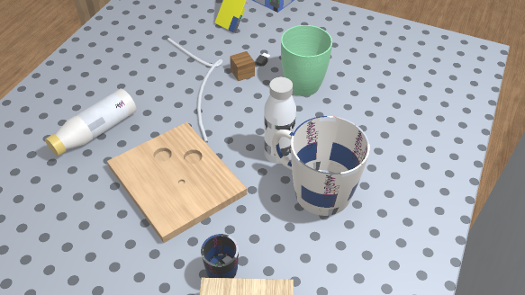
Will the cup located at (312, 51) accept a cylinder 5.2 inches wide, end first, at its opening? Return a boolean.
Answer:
False
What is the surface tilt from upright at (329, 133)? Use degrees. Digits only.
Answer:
4
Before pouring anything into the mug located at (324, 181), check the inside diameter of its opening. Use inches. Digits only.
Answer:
3.7
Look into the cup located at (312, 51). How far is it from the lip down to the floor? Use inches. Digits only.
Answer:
3.5
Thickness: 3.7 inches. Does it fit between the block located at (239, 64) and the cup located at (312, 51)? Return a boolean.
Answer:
False
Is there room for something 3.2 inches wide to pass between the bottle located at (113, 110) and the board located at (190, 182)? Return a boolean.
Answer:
False
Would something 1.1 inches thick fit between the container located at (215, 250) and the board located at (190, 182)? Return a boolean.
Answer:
True
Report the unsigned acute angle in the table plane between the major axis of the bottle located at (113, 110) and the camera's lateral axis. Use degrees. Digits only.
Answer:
47
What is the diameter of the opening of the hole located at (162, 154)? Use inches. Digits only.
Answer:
1.0
